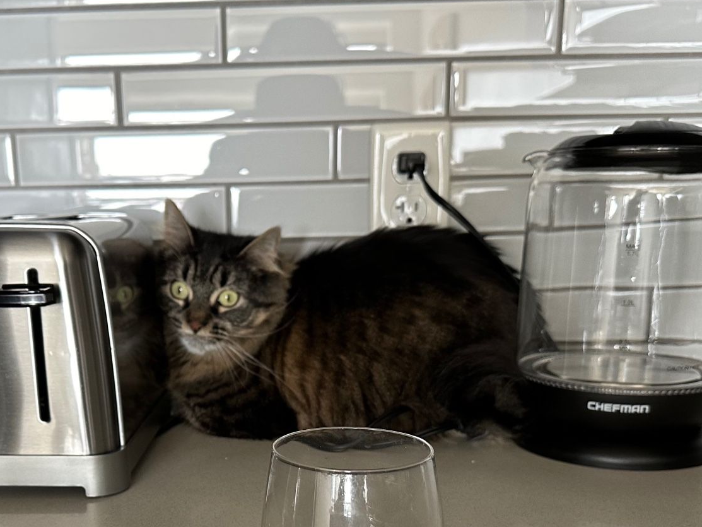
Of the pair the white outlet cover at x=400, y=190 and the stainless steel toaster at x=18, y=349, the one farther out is the white outlet cover.
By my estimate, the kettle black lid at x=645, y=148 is 30 inches from the camera.
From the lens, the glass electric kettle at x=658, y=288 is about 37 inches away.
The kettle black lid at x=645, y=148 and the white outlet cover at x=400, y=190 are 9 inches apart.
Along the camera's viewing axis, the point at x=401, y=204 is 38 inches out.
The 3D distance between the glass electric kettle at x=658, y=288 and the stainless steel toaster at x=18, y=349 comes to 20 inches.
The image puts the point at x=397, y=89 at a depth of 37 inches.
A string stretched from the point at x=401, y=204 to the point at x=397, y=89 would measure 3 inches.
